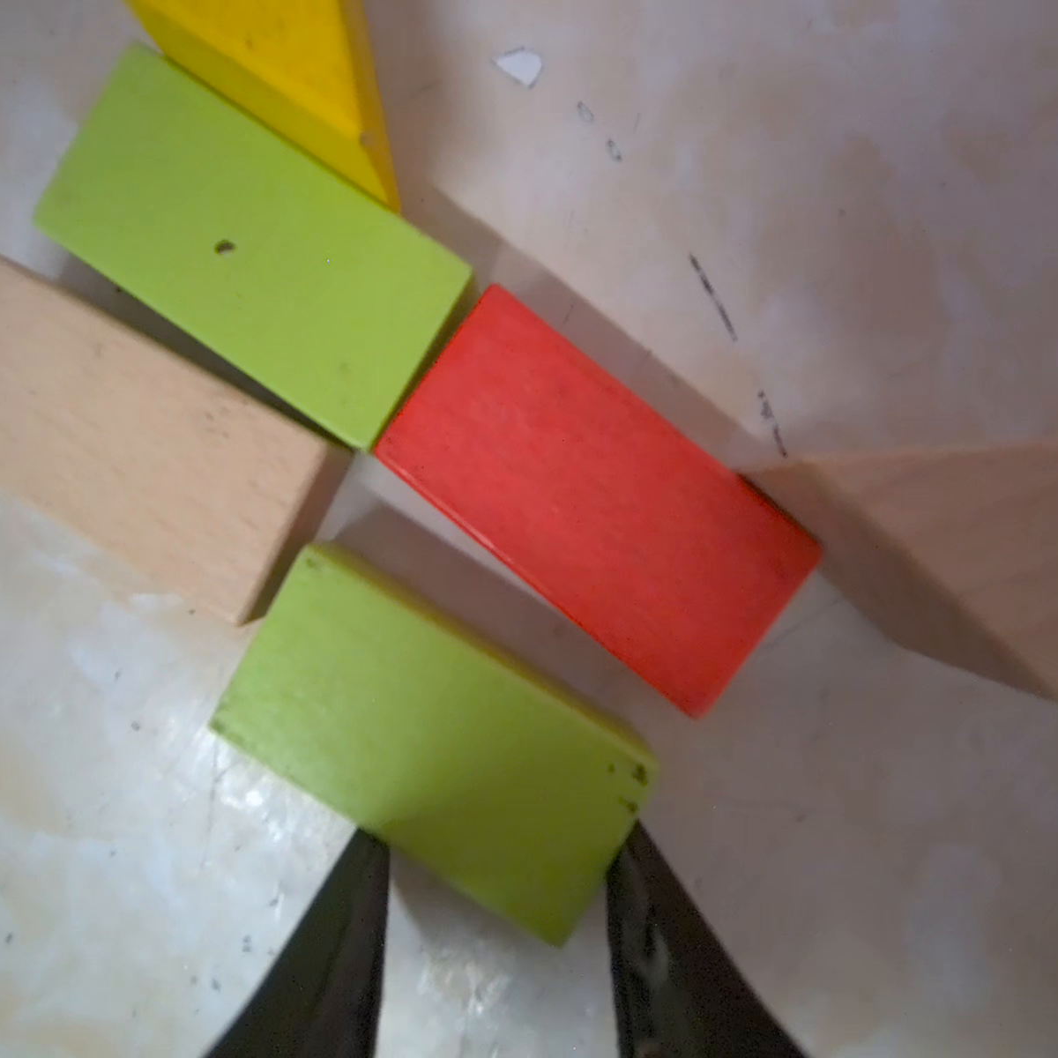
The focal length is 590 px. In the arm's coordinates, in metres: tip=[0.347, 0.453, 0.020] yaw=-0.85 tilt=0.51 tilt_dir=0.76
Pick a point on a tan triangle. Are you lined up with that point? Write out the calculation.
Tan triangle: at (1044, 557)
Going straight down, the gripper lands at: (484, 859)
Gap right in the picture ≈ 0.066 m
Gap up in the picture ≈ 0.046 m
Picture right, in the arm's axes = (cos(yaw), sin(yaw)) = (cos(-0.85), sin(-0.85)) = (0.660, -0.751)
Picture up, in the arm's axes = (-sin(yaw), cos(yaw)) = (0.751, 0.660)
Move = gap right * picture right + gap up * picture up = 0.066 * (0.660, -0.751) + 0.046 * (0.751, 0.660) = (0.078, -0.019) m
Target = tip + move = (0.347, 0.453) + (0.078, -0.019) = (0.425, 0.434) m
Distance to move = sqrt(0.078^2 + (-0.019)^2) = 0.080 m
Lined up (within 0.02 m)? 0.080 >= 0.02, so no
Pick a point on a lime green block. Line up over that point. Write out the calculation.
Lime green block: at (435, 742)
Going straight down, the gripper lands at: (484, 859)
Gap right in the picture ≈ -0.007 m
Gap up in the picture ≈ 0.021 m
Picture right, in the arm's axes = (cos(yaw), sin(yaw)) = (cos(-0.85), sin(-0.85)) = (0.660, -0.751)
Picture up, in the arm's axes = (-sin(yaw), cos(yaw)) = (0.751, 0.660)
Move = gap right * picture right + gap up * picture up = -0.007 * (0.660, -0.751) + 0.021 * (0.751, 0.660) = (0.011, 0.019) m
Target = tip + move = (0.347, 0.453) + (0.011, 0.019) = (0.358, 0.472) m
Distance to move = sqrt(0.011^2 + 0.019^2) = 0.022 m
Lined up already (within 0.02 m)? 0.022 >= 0.02, so no
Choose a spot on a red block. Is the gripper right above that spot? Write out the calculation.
Red block: at (594, 495)
Going straight down, the gripper lands at: (484, 859)
Gap right in the picture ≈ 0.016 m
Gap up in the picture ≈ 0.054 m
Picture right, in the arm's axes = (cos(yaw), sin(yaw)) = (cos(-0.85), sin(-0.85)) = (0.660, -0.751)
Picture up, in the arm's axes = (-sin(yaw), cos(yaw)) = (0.751, 0.660)
Move = gap right * picture right + gap up * picture up = 0.016 * (0.660, -0.751) + 0.054 * (0.751, 0.660) = (0.051, 0.024) m
Target = tip + move = (0.347, 0.453) + (0.051, 0.024) = (0.398, 0.477) m
Distance to move = sqrt(0.051^2 + 0.024^2) = 0.056 m
Lined up (within 0.02 m)? 0.056 >= 0.02, so no
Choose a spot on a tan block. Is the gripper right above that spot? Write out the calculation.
Tan block: at (127, 429)
Going straight down, the gripper lands at: (484, 859)
Gap right in the picture ≈ -0.055 m
Gap up in the picture ≈ 0.063 m
Picture right, in the arm's axes = (cos(yaw), sin(yaw)) = (cos(-0.85), sin(-0.85)) = (0.660, -0.751)
Picture up, in the arm's axes = (-sin(yaw), cos(yaw)) = (0.751, 0.660)
Move = gap right * picture right + gap up * picture up = -0.055 * (0.660, -0.751) + 0.063 * (0.751, 0.660) = (0.011, 0.083) m
Target = tip + move = (0.347, 0.453) + (0.011, 0.083) = (0.358, 0.536) m
Distance to move = sqrt(0.011^2 + 0.083^2) = 0.084 m
Lined up (within 0.02 m)? 0.084 >= 0.02, so no
